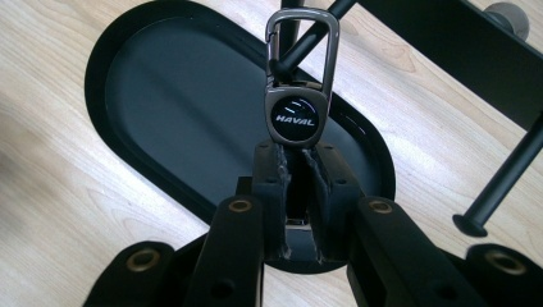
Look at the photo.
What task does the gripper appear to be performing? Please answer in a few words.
Handling a keychain clip at a black rod
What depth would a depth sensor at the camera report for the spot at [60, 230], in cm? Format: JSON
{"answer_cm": 26.6}
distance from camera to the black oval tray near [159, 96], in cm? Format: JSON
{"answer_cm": 26.8}
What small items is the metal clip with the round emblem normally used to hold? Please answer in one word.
Keys
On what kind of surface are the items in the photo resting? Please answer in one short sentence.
The items are resting on a light surface with a wood-grain pattern.
